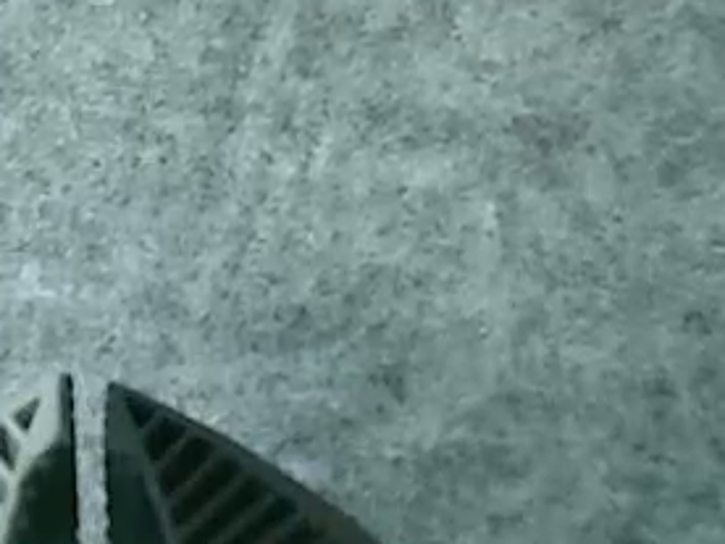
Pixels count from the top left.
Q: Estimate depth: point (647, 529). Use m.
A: 0.159 m
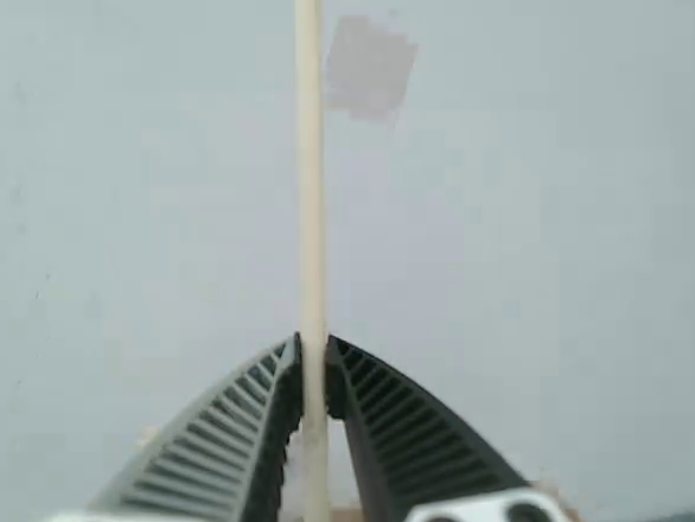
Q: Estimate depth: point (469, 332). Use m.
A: 0.407 m
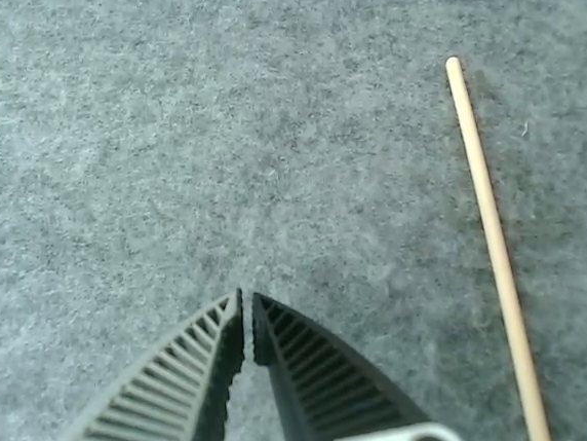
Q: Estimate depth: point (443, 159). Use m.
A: 0.183 m
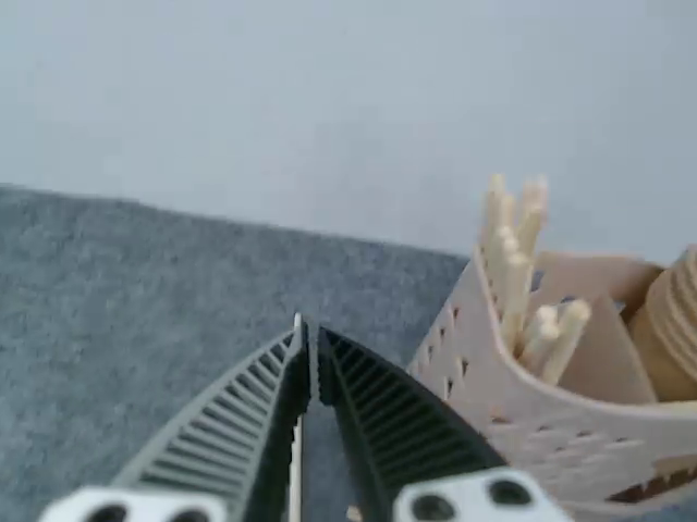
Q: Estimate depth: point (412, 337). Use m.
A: 0.359 m
